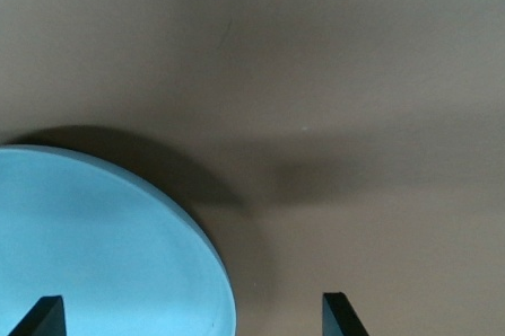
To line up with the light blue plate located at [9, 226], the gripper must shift left.
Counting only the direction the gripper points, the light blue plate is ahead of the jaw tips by 9.9cm.
